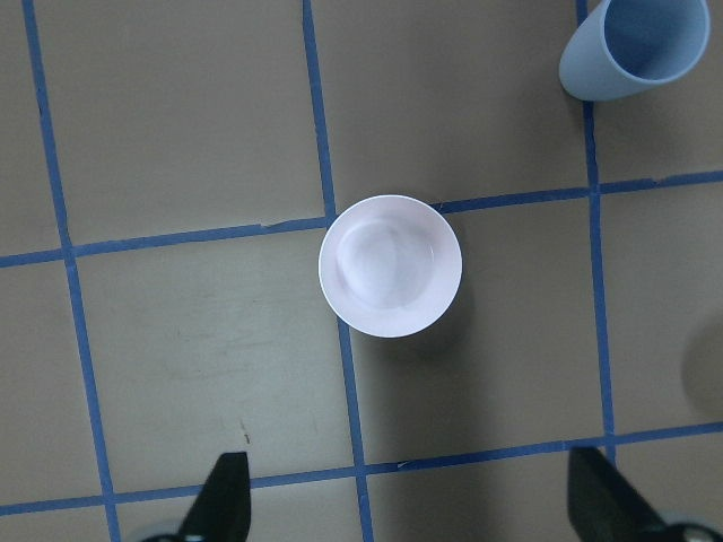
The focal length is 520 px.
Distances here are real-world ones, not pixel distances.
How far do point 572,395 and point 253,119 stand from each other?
390 mm

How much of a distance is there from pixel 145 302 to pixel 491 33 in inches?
15.53

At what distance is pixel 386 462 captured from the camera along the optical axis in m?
0.500

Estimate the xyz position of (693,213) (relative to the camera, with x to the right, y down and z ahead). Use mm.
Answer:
(302, -54, 480)

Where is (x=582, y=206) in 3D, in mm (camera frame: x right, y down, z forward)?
(199, -61, 478)

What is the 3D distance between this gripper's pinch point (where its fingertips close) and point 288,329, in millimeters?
336

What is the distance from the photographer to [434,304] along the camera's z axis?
455 millimetres

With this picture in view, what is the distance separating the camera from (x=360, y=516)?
50.5 cm

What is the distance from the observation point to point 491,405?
49.6 cm

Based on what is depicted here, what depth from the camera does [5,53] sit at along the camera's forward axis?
0.457 m

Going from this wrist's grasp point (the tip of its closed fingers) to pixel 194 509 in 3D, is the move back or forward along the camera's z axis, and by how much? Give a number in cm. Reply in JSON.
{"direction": "back", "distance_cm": 4.5}

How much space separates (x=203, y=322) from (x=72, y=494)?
0.694ft

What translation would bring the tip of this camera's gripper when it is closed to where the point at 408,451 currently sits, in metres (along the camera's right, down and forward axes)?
(0.029, 0.112, 0.339)

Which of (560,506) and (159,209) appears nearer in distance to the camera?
(159,209)

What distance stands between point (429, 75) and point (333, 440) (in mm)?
348

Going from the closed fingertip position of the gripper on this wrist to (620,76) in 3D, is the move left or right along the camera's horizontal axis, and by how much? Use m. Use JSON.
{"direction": "right", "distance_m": 0.170}

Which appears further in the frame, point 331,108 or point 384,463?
point 384,463

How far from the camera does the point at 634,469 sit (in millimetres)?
504

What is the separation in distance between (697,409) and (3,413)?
2.156 ft

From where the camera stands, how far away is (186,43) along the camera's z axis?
459 mm

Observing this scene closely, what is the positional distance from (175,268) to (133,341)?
0.080m

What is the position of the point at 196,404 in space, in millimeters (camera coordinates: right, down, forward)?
(-158, 124, 492)

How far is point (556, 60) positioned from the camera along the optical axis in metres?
0.465

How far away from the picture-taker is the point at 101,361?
486 mm
